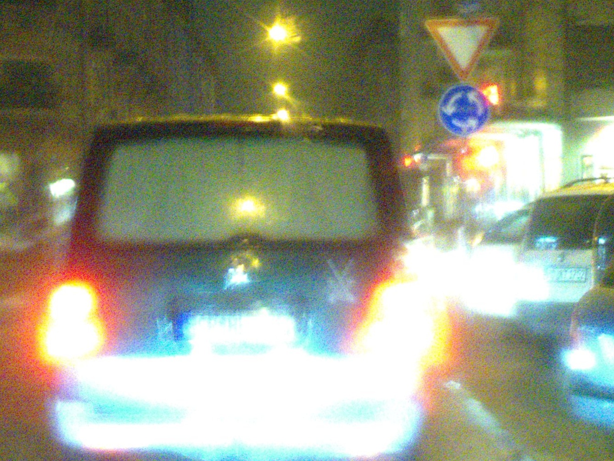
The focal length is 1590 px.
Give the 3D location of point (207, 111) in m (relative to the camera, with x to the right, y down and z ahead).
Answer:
(-0.47, -0.55, 7.51)

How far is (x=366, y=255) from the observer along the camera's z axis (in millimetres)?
7512

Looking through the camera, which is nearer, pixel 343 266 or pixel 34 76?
pixel 343 266

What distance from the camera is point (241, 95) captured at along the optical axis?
7.49 meters

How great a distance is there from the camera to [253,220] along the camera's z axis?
24.7ft

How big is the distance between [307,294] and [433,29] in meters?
11.3

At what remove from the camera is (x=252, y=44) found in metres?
7.51

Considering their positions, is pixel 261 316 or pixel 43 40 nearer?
pixel 261 316

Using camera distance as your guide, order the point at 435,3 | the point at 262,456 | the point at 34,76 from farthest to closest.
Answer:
the point at 34,76 → the point at 435,3 → the point at 262,456

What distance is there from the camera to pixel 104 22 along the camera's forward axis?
67.2 meters

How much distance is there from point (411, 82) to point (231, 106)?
11109 millimetres

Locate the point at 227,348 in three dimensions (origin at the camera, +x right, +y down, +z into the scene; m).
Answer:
(-0.37, 0.55, 7.46)

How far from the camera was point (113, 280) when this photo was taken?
7.47 metres

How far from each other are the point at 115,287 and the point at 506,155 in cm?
1149

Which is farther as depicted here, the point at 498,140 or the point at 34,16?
the point at 34,16

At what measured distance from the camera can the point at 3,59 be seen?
171ft

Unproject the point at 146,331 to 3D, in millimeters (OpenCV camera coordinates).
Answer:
(-748, 471, 7433)

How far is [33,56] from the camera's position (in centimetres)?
5246

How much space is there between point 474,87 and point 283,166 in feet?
36.1

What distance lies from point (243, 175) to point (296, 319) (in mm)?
731

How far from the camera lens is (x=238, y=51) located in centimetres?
737

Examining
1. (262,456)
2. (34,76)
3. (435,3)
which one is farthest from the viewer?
(34,76)

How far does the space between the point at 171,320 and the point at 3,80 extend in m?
45.8
